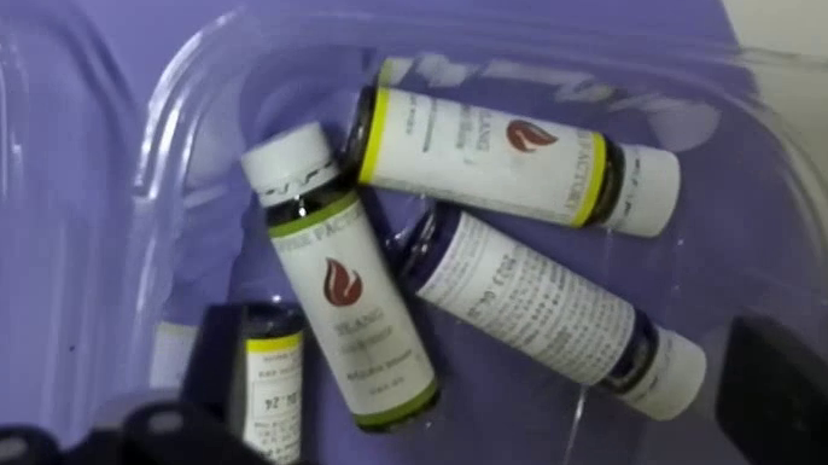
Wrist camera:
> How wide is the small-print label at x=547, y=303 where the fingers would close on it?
about 23 mm
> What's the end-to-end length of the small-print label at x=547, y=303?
about 51 mm
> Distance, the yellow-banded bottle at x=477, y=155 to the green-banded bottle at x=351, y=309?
about 48 mm
